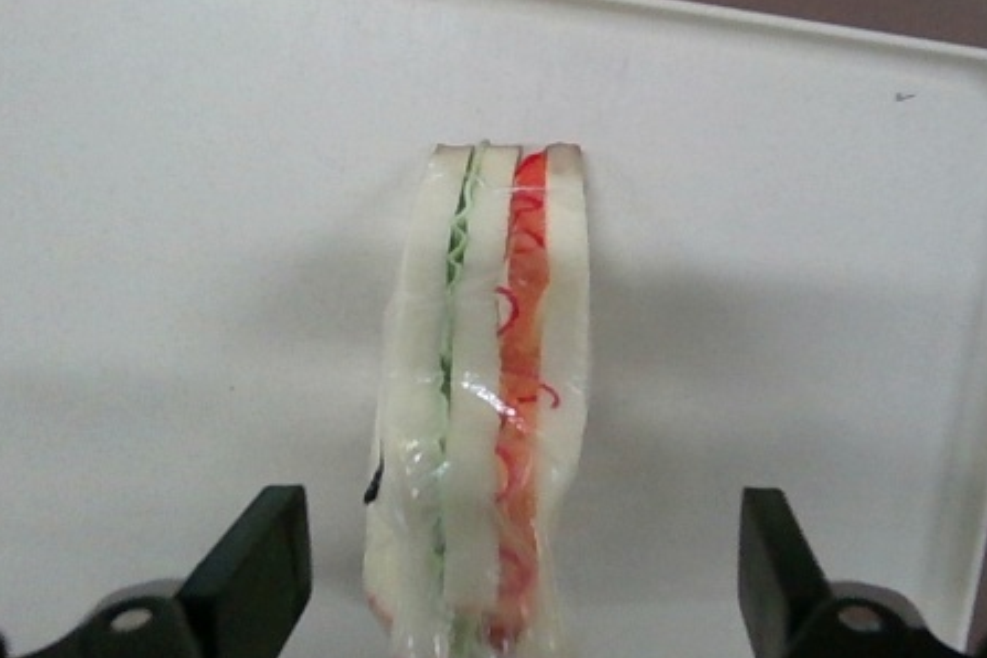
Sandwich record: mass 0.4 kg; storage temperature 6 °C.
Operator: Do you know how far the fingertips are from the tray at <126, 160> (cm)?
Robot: 17.2 cm
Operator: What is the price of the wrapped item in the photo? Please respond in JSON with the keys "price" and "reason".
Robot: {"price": null, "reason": "The price cannot be determined from the photo."}
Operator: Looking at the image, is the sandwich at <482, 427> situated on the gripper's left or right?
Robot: left
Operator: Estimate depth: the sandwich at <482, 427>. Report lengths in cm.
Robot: 19.9 cm
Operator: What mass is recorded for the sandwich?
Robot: The recorded mass of the sandwich is 0.4 kg.
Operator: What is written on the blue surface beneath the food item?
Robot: The surface is white, not blue.
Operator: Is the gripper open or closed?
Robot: The gripper is open.
